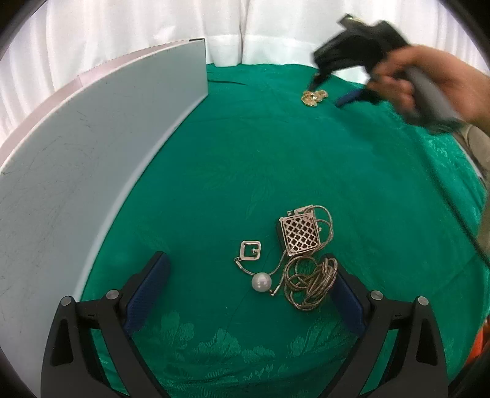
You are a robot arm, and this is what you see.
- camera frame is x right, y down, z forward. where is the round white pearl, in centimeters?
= [1.0, 4.4, 9.7]
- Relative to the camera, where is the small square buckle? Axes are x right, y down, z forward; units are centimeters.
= [0.5, 3.0, 11.3]
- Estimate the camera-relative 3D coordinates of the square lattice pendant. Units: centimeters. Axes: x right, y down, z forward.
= [3.3, 2.0, 10.8]
